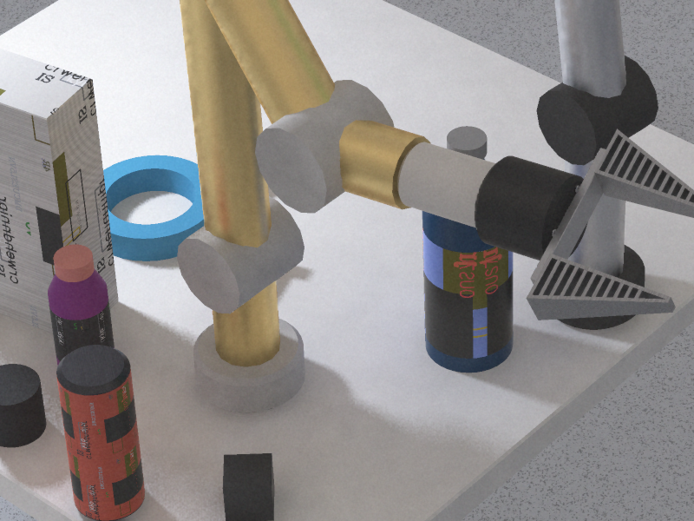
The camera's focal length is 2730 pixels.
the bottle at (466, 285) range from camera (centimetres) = 208
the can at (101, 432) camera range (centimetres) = 196
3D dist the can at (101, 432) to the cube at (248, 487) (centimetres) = 12
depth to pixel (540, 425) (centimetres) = 209
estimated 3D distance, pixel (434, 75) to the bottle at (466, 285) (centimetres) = 41
